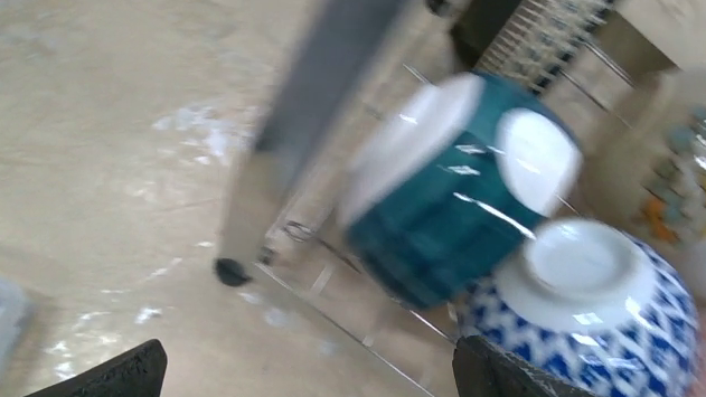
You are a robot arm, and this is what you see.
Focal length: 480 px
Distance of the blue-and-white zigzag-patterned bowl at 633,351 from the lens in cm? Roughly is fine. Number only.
20
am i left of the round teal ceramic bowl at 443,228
yes
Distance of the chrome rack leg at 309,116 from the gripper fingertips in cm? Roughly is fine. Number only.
7
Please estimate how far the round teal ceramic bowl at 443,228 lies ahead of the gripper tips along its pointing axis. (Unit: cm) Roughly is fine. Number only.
5
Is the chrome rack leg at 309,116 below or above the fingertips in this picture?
above
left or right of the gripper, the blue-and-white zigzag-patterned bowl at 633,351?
right
